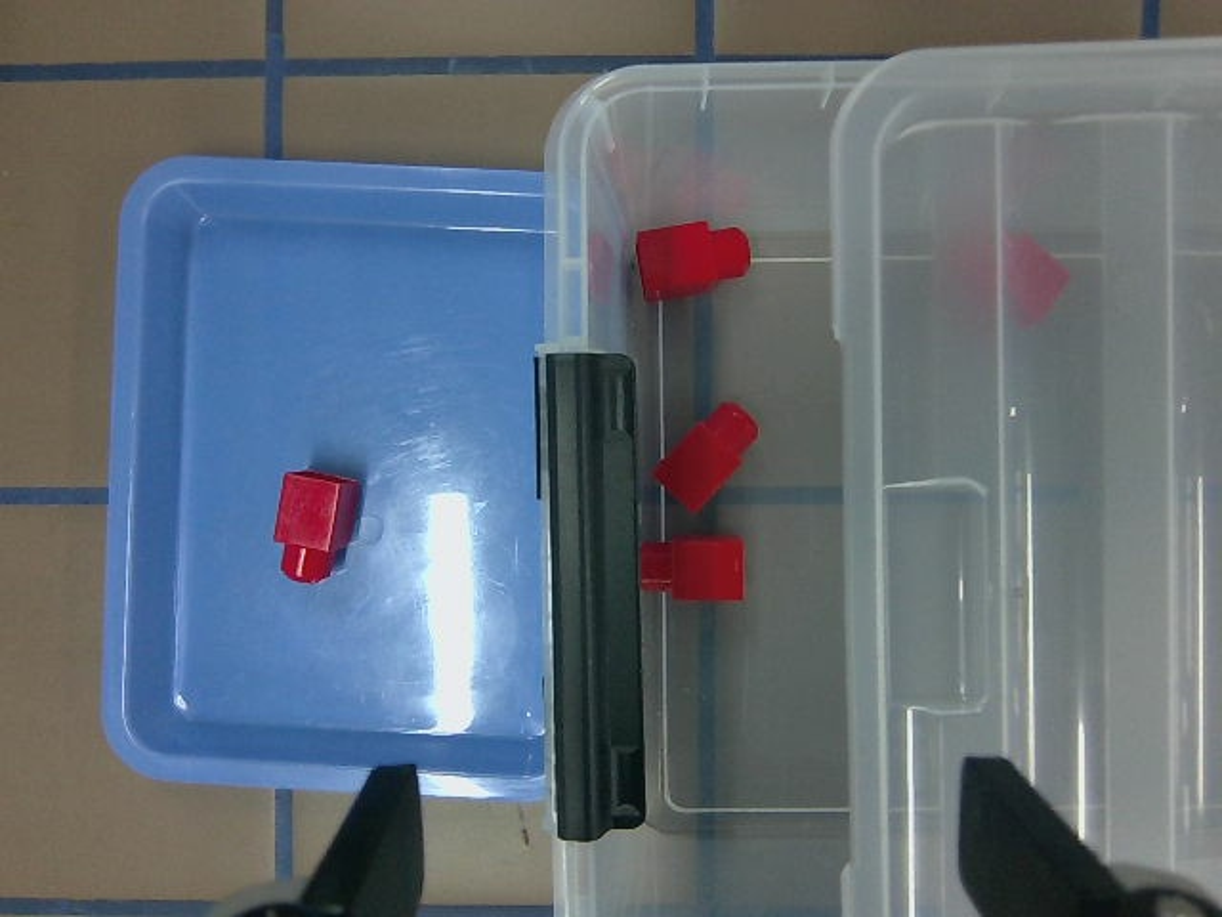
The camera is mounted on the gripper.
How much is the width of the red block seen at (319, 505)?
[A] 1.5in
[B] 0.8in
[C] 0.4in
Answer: [A]
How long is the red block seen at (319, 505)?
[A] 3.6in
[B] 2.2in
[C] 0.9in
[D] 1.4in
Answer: [B]
